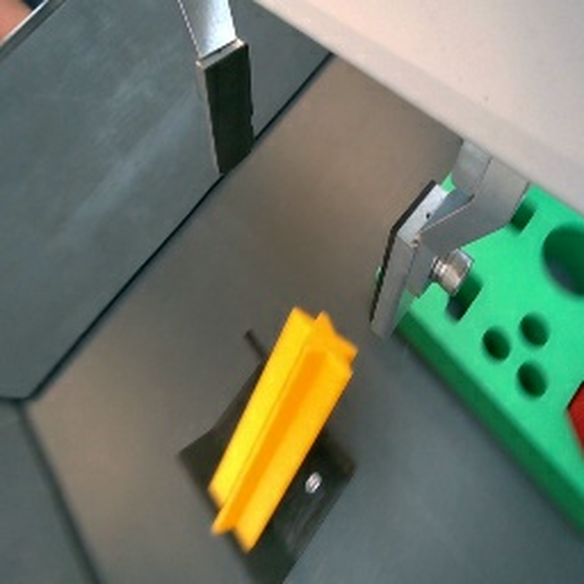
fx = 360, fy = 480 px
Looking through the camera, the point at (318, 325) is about 10.0 in away.
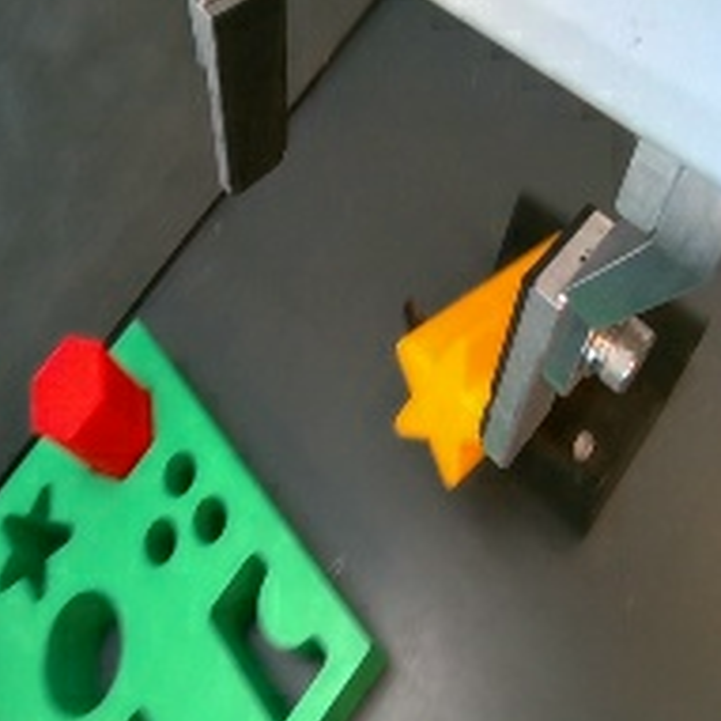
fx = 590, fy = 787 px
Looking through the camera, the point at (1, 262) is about 16.4 in away.
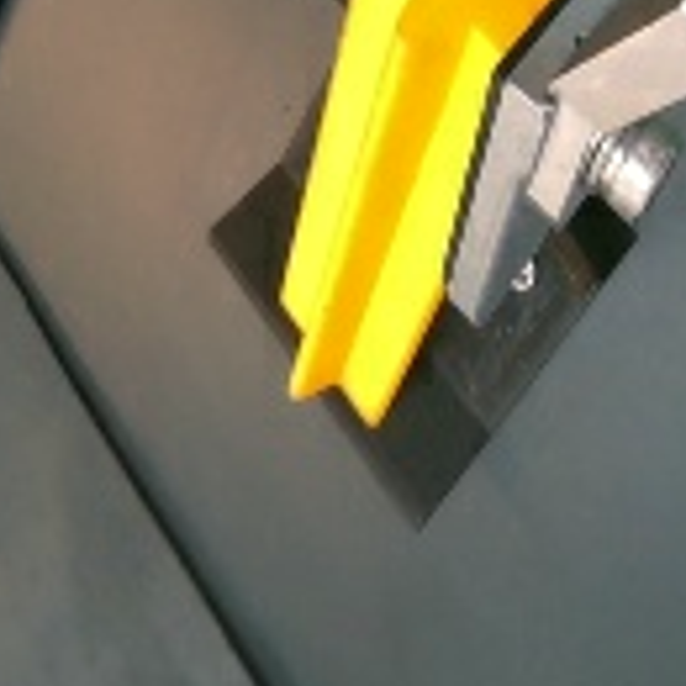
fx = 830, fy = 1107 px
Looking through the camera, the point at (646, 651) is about 12.7 in away.
